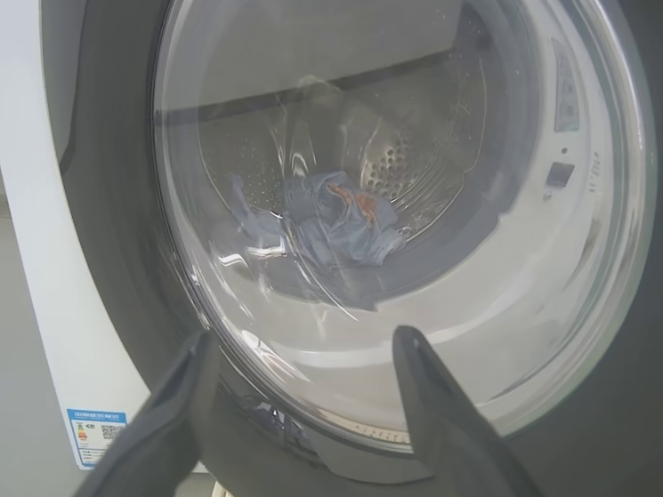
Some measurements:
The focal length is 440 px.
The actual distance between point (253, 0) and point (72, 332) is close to thirty-six centimetres.
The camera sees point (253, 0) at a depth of thirty-four centimetres.
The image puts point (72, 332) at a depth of forty-four centimetres.
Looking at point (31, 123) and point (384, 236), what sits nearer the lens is point (31, 123).
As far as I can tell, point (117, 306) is thirty-eight centimetres from the camera.
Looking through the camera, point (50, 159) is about thirty-six centimetres away.
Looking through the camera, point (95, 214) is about thirty-six centimetres away.
